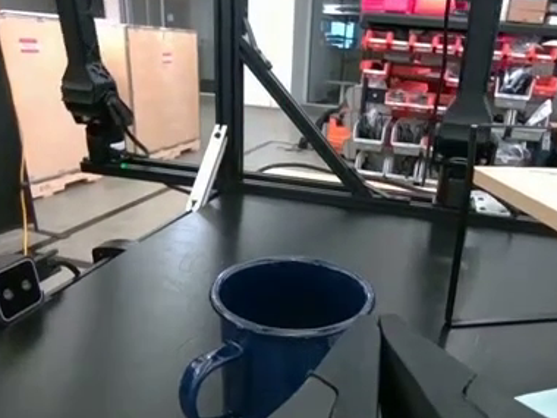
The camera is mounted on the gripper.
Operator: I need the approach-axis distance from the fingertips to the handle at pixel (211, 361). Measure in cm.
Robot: 13.0 centimeters
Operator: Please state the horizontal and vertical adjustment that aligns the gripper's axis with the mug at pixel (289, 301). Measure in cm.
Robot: left: 4.0 centimeters / down: 10.3 centimeters
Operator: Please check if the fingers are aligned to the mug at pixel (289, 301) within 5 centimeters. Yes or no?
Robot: no
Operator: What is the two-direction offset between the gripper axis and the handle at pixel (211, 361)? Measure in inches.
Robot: left: 3.0 inches / down: 3.7 inches
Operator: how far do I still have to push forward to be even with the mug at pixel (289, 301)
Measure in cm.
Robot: 22.2 centimeters
